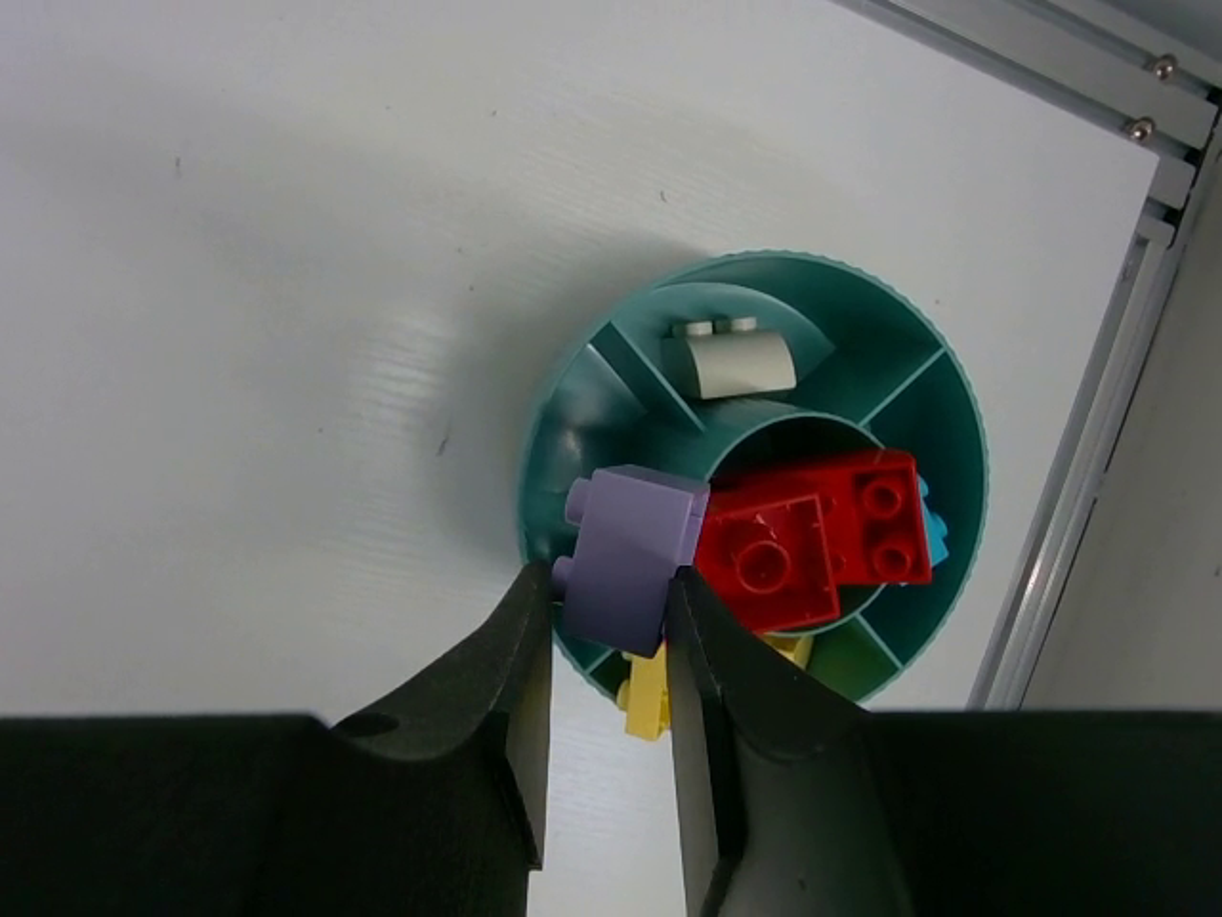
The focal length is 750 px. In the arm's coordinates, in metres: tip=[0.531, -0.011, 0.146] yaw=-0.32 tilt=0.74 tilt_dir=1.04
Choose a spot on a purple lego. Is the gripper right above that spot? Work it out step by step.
Purple lego: pixel (638, 516)
Spot straight below the gripper: (611, 577)
Gap right in the picture ≈ 0.004 m
Gap up in the picture ≈ 0.013 m
Picture right, in the arm's axes = (cos(yaw), sin(yaw)) = (cos(-0.32), sin(-0.32)) = (0.949, -0.315)
Picture up, in the arm's axes = (-sin(yaw), cos(yaw)) = (0.315, 0.949)
Move = gap right * picture right + gap up * picture up = 0.004 * (0.949, -0.315) + 0.013 * (0.315, 0.949) = (0.008, 0.011) m
Goal = tip + move = (0.531, -0.011) + (0.008, 0.011) = (0.539, 0.000) m
Distance to move = sqrt(0.008^2 + 0.011^2) = 0.014 m
Lined up (within 0.02 m)? 0.014 < 0.02, so yes
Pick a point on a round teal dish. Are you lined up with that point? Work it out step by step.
Round teal dish: pixel (881, 377)
Spot straight below the gripper: (611, 577)
Gap right in the picture ≈ 0.101 m
Gap up in the picture ≈ 0.038 m
Picture right, in the arm's axes = (cos(yaw), sin(yaw)) = (cos(-0.32), sin(-0.32)) = (0.949, -0.315)
Picture up, in the arm's axes = (-sin(yaw), cos(yaw)) = (0.315, 0.949)
Move = gap right * picture right + gap up * picture up = 0.101 * (0.949, -0.315) + 0.038 * (0.315, 0.949) = (0.108, 0.004) m
Goal = tip + move = (0.531, -0.011) + (0.108, 0.004) = (0.639, -0.007) m
Distance to move = sqrt(0.108^2 + 0.004^2) = 0.108 m
Lined up (within 0.02 m)? 0.108 >= 0.02, so no
